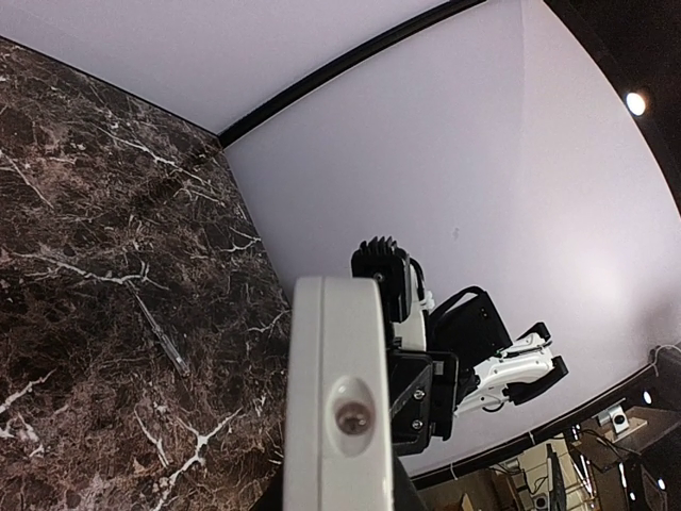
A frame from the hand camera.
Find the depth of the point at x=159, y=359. 39.3 centimeters
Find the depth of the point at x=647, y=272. 61.6 centimeters
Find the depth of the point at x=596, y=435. 62.1 centimeters
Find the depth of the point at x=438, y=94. 78.1 centimeters
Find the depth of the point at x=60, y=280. 30.9 centimeters
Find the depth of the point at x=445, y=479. 74.3 centimeters
